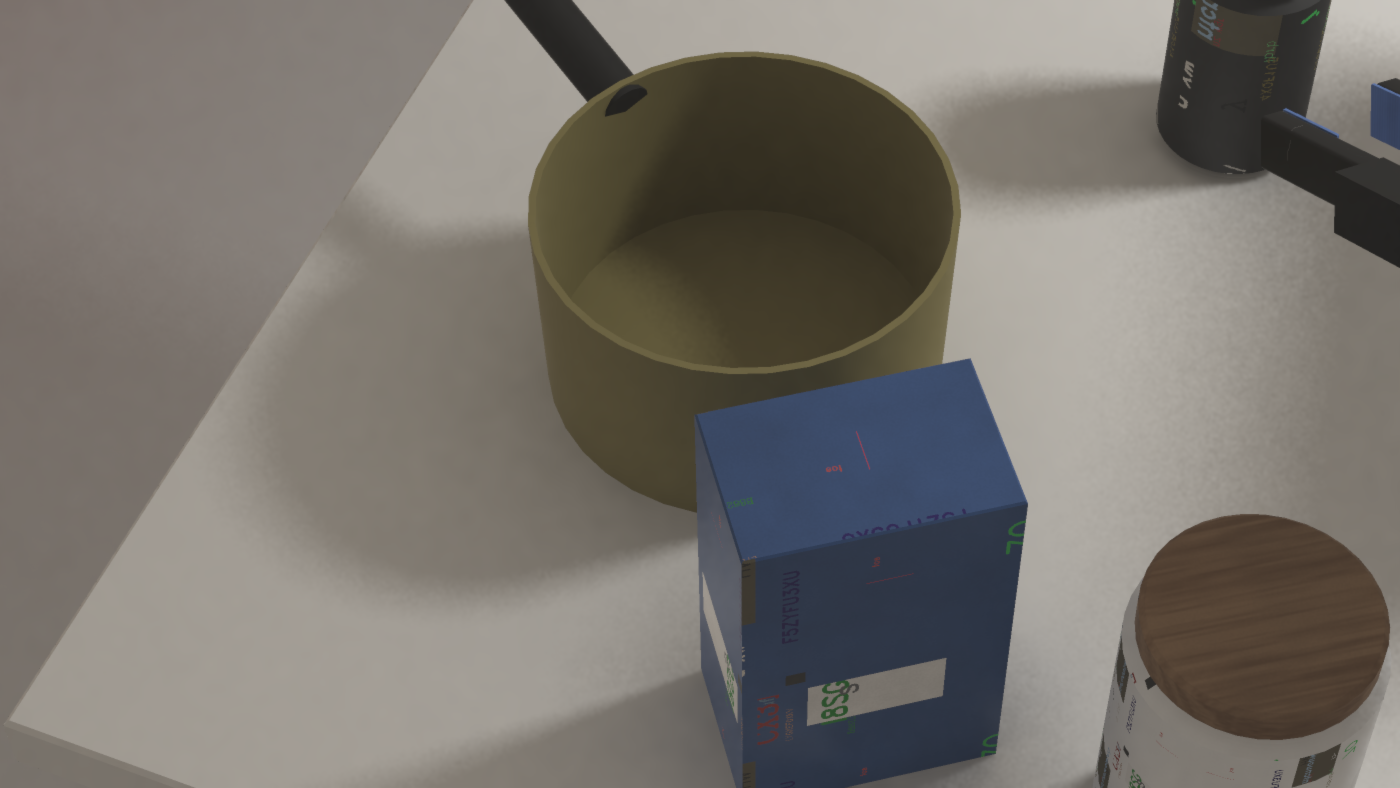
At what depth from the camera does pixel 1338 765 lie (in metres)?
0.928

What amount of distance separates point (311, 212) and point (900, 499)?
1412mm

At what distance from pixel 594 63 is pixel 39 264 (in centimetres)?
120.1

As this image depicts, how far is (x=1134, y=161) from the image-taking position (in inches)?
49.20

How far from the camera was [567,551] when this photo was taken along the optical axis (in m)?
1.124

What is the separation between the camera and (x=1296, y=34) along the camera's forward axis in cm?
117.4

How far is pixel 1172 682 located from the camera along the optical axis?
0.910 m

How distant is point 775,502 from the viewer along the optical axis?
938 mm

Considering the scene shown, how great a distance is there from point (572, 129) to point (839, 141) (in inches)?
4.63

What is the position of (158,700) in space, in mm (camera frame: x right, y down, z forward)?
(-208, 117, 1084)

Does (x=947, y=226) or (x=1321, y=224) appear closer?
(x=947, y=226)

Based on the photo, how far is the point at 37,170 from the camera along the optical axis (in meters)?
2.319

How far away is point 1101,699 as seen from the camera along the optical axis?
1078 mm

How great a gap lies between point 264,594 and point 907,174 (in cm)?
31.1

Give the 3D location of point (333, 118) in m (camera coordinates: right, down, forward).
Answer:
(-0.305, -0.229, 2.350)

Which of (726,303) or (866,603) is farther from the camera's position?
(726,303)

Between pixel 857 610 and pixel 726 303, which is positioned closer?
pixel 857 610

